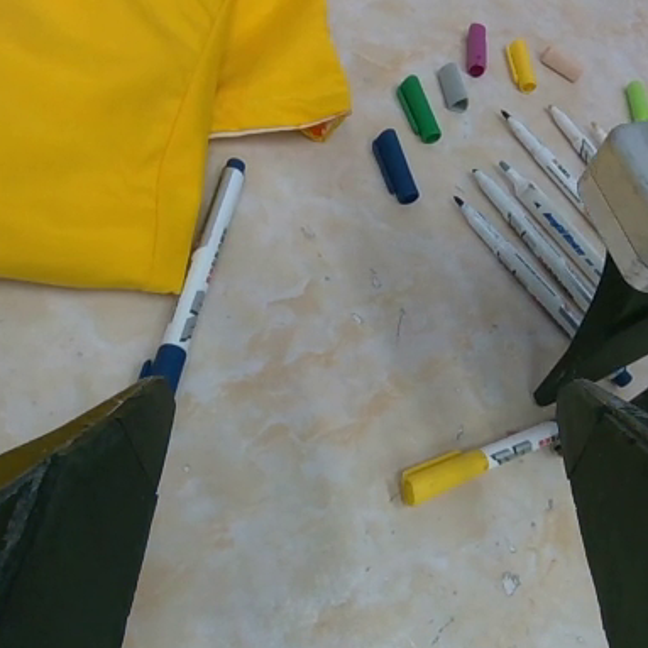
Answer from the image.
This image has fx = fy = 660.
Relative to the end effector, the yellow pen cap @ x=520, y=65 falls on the right.
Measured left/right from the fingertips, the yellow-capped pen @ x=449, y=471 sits 34 mm to the right.
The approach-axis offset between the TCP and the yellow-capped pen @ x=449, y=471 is 45 mm.
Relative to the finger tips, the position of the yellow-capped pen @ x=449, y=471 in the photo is lower.
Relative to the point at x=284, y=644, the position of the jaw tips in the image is higher.
